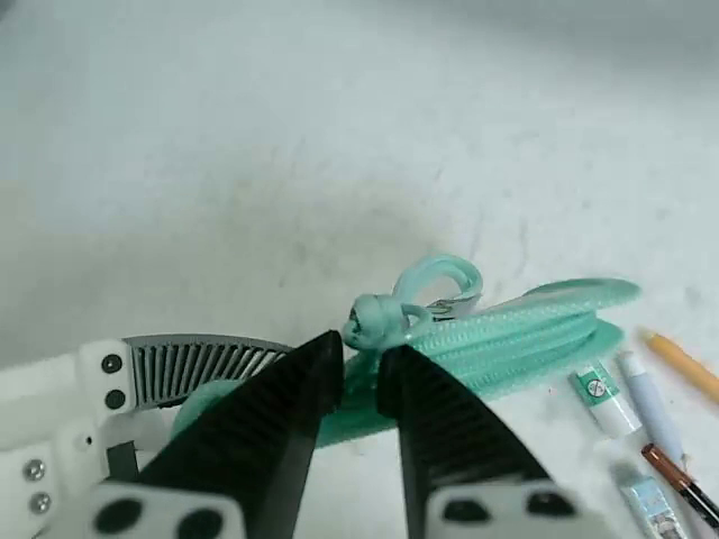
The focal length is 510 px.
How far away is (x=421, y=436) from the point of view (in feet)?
0.321

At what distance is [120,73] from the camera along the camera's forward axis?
41.0 centimetres

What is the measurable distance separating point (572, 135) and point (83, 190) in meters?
0.362

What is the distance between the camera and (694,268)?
0.328 meters

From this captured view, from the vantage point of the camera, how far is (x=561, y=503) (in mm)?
78

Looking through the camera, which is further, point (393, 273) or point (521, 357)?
point (393, 273)

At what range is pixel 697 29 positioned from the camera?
0.371 metres

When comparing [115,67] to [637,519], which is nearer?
[637,519]

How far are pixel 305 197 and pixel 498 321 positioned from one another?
235mm

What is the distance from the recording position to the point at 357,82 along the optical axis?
1.269ft

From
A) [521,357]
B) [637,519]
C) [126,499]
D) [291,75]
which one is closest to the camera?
[126,499]

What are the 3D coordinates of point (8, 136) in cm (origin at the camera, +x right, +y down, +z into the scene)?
(-29.0, -10.7, 40.6)

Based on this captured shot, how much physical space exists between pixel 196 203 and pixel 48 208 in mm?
115

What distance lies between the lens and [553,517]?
0.248 feet

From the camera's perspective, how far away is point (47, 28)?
0.431 m

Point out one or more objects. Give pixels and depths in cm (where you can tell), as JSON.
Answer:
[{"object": "teal pouch", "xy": [511, 338], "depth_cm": 16.2}, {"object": "knotted zip cord", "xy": [376, 316]}]

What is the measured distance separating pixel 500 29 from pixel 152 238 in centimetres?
30.3

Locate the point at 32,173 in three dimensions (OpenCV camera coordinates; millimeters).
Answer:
(-262, -75, 394)
